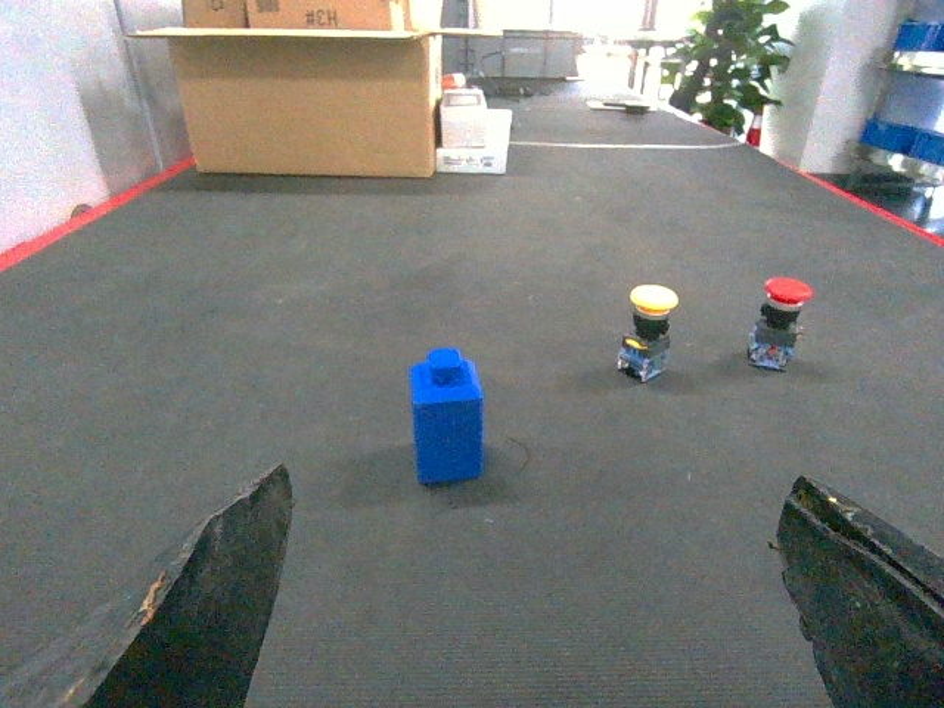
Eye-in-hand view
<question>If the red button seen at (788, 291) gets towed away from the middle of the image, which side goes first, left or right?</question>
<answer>right</answer>
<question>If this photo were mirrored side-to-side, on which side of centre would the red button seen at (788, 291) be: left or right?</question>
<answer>left</answer>
